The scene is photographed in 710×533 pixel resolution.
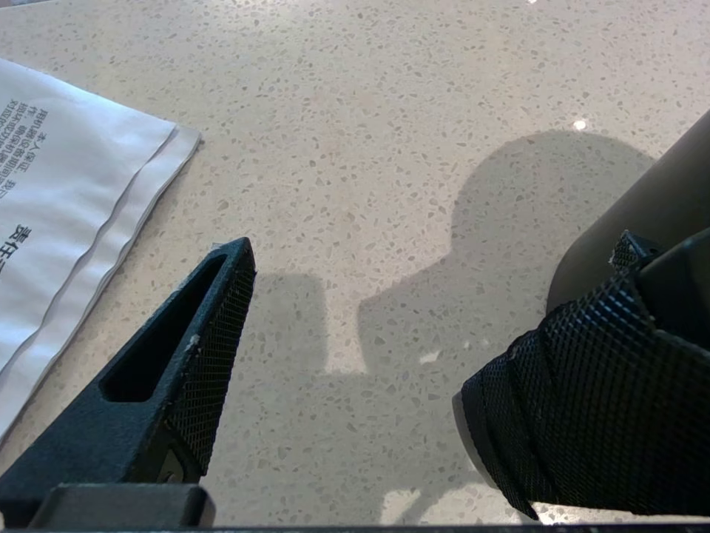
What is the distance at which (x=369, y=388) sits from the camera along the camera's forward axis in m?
0.218

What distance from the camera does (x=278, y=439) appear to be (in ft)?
0.705

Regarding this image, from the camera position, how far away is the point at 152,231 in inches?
10.10

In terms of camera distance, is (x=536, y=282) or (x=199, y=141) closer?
(x=536, y=282)

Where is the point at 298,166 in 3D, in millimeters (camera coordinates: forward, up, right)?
(261, 54, -30)

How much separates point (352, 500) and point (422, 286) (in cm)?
10.1

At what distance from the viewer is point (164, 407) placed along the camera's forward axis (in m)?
0.074

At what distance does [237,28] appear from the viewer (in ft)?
0.975

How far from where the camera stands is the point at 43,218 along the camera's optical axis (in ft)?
0.843

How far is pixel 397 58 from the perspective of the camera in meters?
0.280

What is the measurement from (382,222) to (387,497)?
0.424ft

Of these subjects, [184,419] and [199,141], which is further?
[199,141]

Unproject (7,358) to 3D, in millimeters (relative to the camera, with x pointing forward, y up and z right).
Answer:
(232, -43, -160)

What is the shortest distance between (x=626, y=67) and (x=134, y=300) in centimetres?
29.7

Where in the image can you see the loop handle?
[634,252]

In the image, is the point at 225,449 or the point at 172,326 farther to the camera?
the point at 225,449

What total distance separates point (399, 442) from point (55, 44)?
307 mm

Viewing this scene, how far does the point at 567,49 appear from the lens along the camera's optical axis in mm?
271
